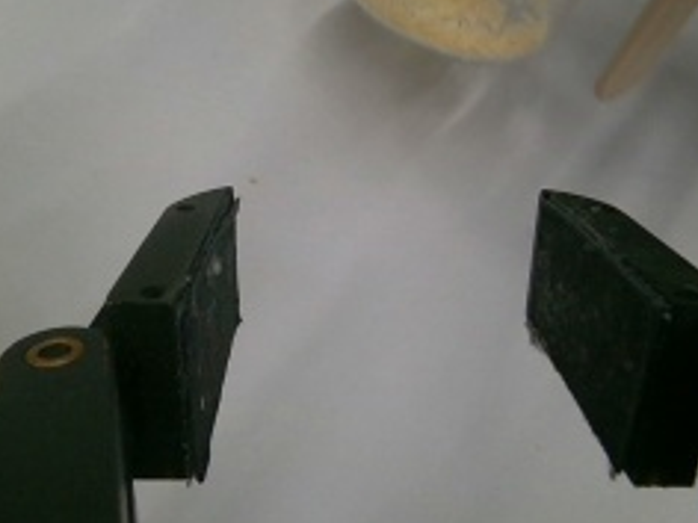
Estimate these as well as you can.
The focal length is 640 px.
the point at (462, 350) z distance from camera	19.6 centimetres
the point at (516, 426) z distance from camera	19.1 centimetres
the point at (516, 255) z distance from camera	21.5 centimetres
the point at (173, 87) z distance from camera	20.4 centimetres
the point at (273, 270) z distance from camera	18.8 centimetres
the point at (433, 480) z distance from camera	17.8 centimetres
